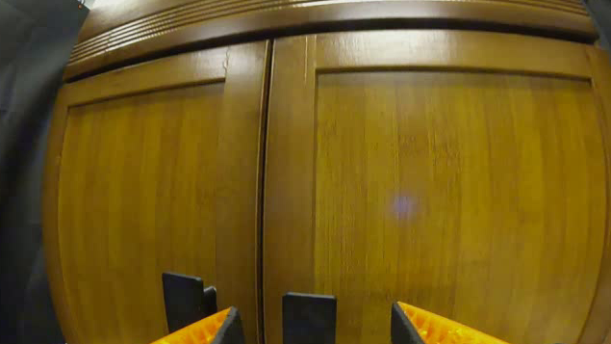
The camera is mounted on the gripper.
camera distance: pixel (546, 153) less than pixel (92, 151)?
(A) No
(B) Yes
B
Tell me if pixel (419, 104) is beyond 8 centimetres from the camera.
(A) Yes
(B) No
A
How far does pixel (62, 58) lie from the point of view of this shot?
(A) 52 centimetres
(B) 28 centimetres
B
Is pixel (516, 211) farther from the camera than pixel (238, 75), or is it the other way around?
(A) pixel (238, 75)
(B) pixel (516, 211)
A
